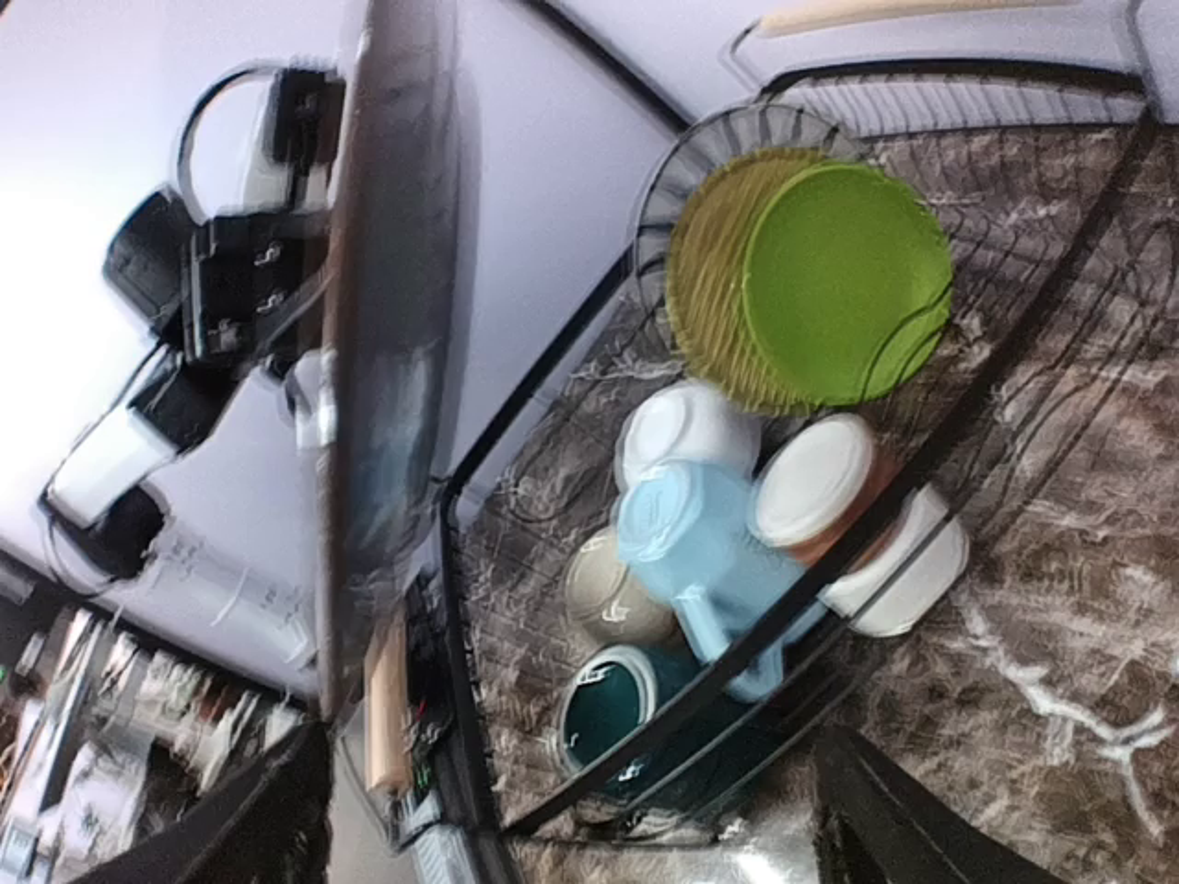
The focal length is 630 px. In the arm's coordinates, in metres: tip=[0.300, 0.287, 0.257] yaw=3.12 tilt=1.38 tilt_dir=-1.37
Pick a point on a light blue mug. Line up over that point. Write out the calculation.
Light blue mug: pixel (686, 542)
Spot straight below the gripper: (988, 832)
Gap right in the picture ≈ -0.058 m
Gap up in the picture ≈ 0.146 m
Picture right, in the arm's axes = (cos(yaw), sin(yaw)) = (cos(3.12), sin(3.12)) = (-1.000, 0.022)
Picture up, in the arm's axes = (-sin(yaw), cos(yaw)) = (-0.022, -1.000)
Move = gap right · picture right + gap up · picture up = -0.058 · (-1.000, 0.022) + 0.146 · (-0.022, -1.000) = (0.055, -0.147) m
Target = tip + move = (0.300, 0.287) + (0.055, -0.147) = (0.355, 0.140) m
Distance to move = √(0.055² + (-0.147)²) = 0.157 m
Already lined up (within 0.02 m)? 0.157 ≥ 0.02, so no
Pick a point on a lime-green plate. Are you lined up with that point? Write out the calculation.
Lime-green plate: pixel (850, 271)
Spot straight below the gripper: (988, 832)
Gap right in the picture ≈ 0.068 m (measured parallel to the ground, though from here the point appears left of the landing spot)
Gap up in the picture ≈ 0.303 m
Picture right, in the arm's axes = (cos(yaw), sin(yaw)) = (cos(3.12), sin(3.12)) = (-1.000, 0.022)
Picture up, in the arm's axes = (-sin(yaw), cos(yaw)) = (-0.022, -1.000)
Move = gap right · picture right + gap up · picture up = 0.068 · (-1.000, 0.022) + 0.303 · (-0.022, -1.000) = (-0.075, -0.302) m
Target = tip + move = (0.300, 0.287) + (-0.075, -0.302) = (0.225, -0.015) m
Distance to move = √((-0.075)² + (-0.302)²) = 0.311 m
Lined up (within 0.02 m)? 0.311 ≥ 0.02, so no
